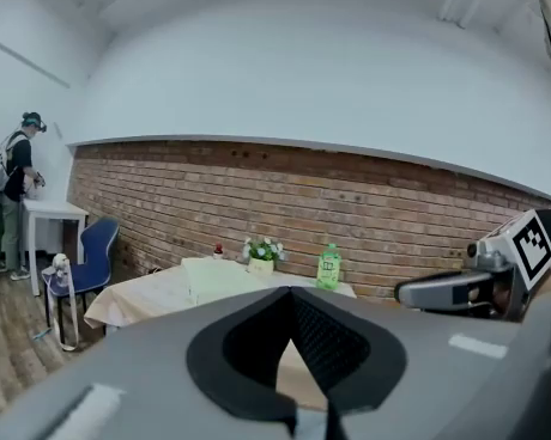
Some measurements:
Q1. How far apart are point x=413, y=152 and point x=428, y=99 in real space, point to point? Reply in plain English.
A1. Estimated: 37.7cm.

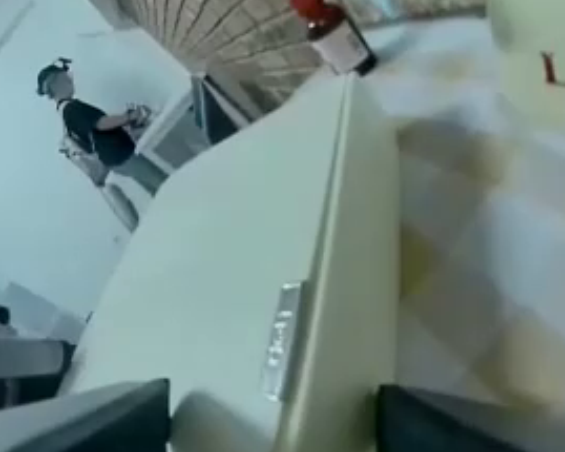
Q2. How far apart are point x=154, y=59 and point x=353, y=171 in real space, point to point? Reply in plain English.
A2. Estimated: 269.1cm.

